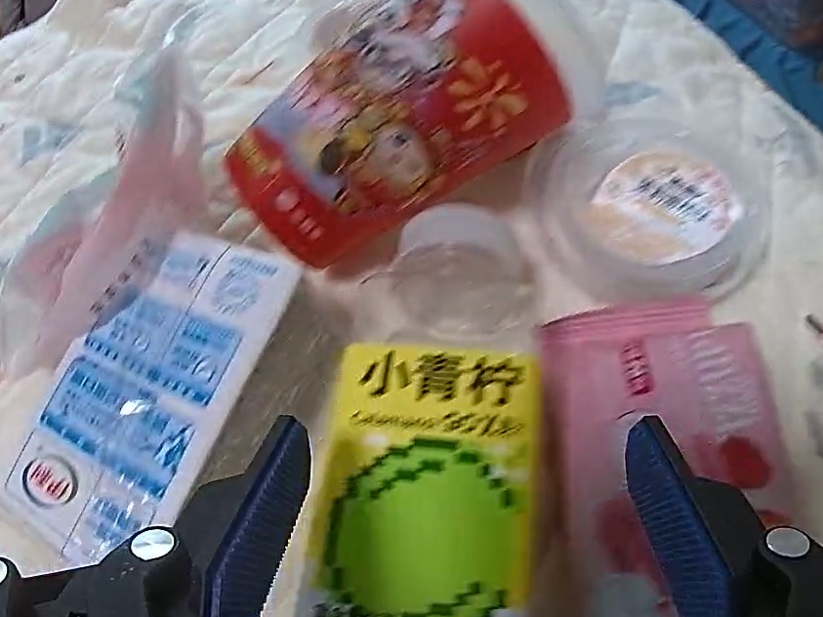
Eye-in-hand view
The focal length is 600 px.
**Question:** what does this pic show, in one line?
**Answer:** A gripper over a group of packaged goods and clear plastic containers on a light cloth.

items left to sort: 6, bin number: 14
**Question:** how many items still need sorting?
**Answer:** 6 items are left to sort.

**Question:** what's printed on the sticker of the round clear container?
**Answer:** It has a dark barcode-like patch on a white and orange background.

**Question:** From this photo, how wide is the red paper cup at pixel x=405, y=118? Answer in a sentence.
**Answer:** That'd be about 6.0 cm.

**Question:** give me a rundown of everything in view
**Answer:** Several packaged items lie on a pale quilted cloth: a red cylindrical container on its side, a blue-white carton, a yellow and green pack and a pink packet. There is also a round clear container with a label, a small clear item with a white cap, and some pinkish see-through plastic on the left. Two dark gripper fingers show at the bottom.

